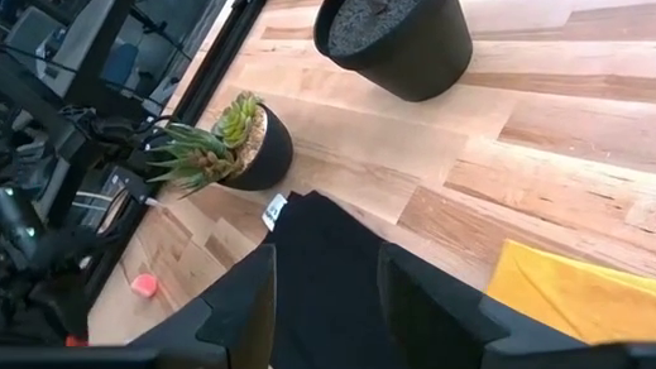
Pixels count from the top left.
the black cloth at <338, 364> forward separation from the jaw tips along the gripper's pointing direction: 0.148 metres
the small succulent at <233, 125> distance along gripper axis: 0.349 metres
the small succulent at <233, 125> L/R of the jaws: left
alignment offset from the gripper axis to the black cloth: right: 0.023 metres and down: 0.177 metres
